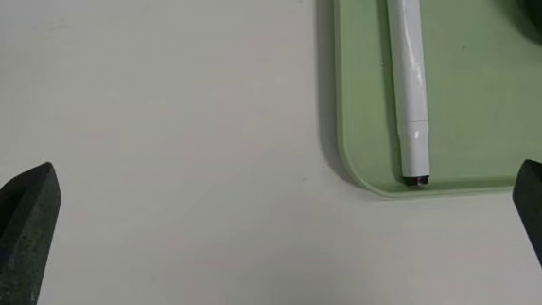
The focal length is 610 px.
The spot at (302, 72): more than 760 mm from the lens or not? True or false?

false

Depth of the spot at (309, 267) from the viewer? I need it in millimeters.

351

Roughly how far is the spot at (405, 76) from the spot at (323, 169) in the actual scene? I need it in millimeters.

70

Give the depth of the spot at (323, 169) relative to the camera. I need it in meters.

0.354

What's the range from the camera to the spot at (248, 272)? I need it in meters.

0.339

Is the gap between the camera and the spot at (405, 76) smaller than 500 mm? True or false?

true

